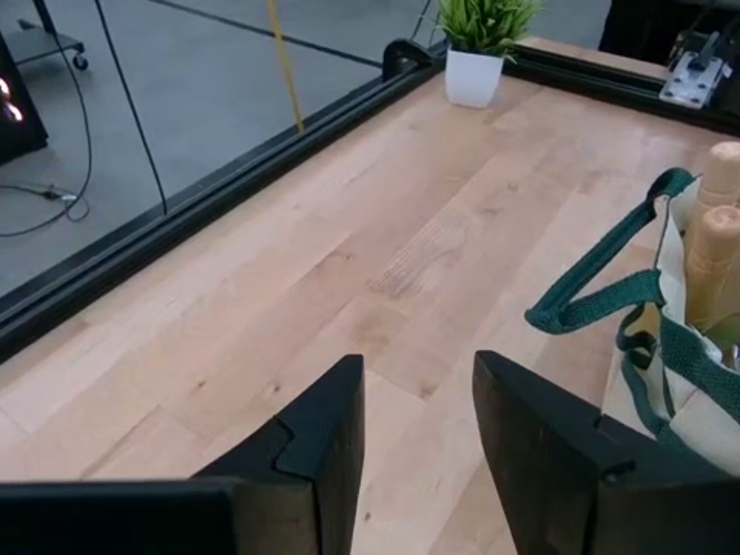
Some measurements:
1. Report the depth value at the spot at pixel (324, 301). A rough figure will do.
Around 389 mm
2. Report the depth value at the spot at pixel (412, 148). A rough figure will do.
Around 559 mm
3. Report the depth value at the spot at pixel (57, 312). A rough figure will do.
Around 364 mm
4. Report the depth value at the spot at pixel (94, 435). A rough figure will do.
Around 304 mm
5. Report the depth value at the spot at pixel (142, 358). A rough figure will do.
Around 346 mm
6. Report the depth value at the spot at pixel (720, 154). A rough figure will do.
Around 235 mm
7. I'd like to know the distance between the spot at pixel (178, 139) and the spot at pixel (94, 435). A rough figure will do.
Around 2308 mm
